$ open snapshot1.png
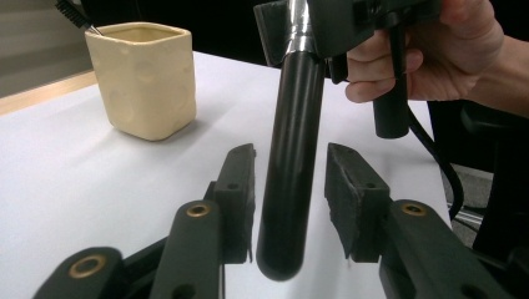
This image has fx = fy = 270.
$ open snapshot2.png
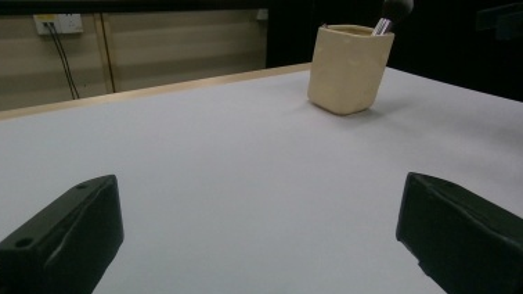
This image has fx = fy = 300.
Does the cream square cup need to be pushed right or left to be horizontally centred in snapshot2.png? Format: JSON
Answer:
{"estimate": "left"}
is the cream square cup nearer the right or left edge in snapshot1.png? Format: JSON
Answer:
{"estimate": "left"}
